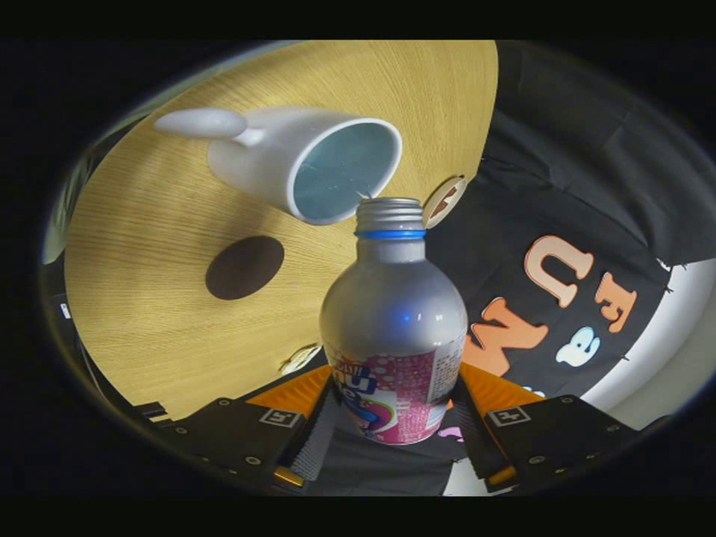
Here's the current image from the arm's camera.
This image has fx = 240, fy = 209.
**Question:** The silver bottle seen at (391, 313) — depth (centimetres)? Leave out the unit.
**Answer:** 9

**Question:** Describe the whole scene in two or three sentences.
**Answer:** A gripper with black and orange fingers holds an open silver bottle with a pink patterned label near a white cup. The cup is on a light wooden table along with a dark round disc and other small round items. Beyond the table, colourful letter shapes lie on black fabric.

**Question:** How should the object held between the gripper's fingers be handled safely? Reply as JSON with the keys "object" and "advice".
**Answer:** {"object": "silver bottle", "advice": "Grip it firmly without crushing it, and tilt it only when pouring, because its top is open."}

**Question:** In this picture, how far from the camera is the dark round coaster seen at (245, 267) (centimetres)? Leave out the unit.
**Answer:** 24

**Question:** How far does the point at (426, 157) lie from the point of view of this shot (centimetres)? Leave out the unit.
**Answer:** 38

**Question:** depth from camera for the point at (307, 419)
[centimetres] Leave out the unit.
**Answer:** 8

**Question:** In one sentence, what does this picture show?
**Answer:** A gripper is holding a silver bottle close to the mouth of a white cup on a wooden table, with black cloth and colourful letters beyond.

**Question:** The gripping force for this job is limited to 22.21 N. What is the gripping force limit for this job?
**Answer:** The gripping force limit is 22.21 N.

